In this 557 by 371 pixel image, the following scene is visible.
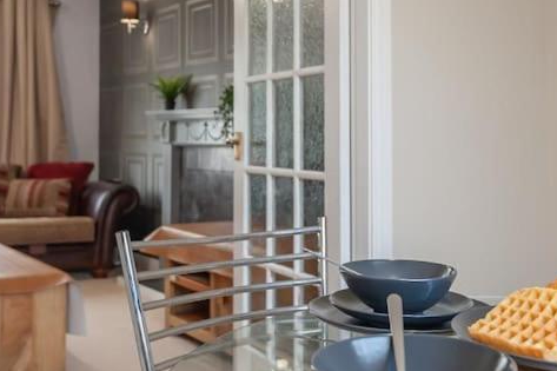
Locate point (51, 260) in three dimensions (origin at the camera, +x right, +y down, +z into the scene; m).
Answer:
(-1.72, 0.56, 5.73)

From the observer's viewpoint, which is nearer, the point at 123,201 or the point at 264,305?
the point at 264,305

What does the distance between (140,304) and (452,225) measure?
1.54 meters

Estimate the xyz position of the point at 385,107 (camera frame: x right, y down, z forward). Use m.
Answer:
(0.36, -0.26, 2.39)

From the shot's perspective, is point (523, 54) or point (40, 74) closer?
point (523, 54)

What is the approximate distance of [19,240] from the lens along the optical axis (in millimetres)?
5584

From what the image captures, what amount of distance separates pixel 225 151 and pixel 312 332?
12.5ft

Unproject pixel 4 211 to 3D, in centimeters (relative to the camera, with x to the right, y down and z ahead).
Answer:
(-217, 19, 598)

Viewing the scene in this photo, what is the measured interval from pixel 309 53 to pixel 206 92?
287cm

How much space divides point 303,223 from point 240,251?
442 mm

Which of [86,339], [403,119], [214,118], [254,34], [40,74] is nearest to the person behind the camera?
[403,119]

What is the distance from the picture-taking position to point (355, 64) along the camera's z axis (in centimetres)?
242

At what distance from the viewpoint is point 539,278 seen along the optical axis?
9.67ft

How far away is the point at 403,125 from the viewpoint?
2.46m

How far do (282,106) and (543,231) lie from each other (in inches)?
46.9

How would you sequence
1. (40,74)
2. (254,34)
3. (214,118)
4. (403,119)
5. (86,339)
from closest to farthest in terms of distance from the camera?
(403,119) → (254,34) → (86,339) → (214,118) → (40,74)

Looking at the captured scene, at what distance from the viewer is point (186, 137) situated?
557cm

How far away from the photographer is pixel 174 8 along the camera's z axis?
5.83 metres

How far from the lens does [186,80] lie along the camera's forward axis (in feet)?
18.3

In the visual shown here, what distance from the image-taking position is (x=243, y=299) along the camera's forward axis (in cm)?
303

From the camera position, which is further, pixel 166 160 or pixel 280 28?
pixel 166 160

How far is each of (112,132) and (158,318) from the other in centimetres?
268

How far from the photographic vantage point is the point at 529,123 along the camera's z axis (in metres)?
2.87
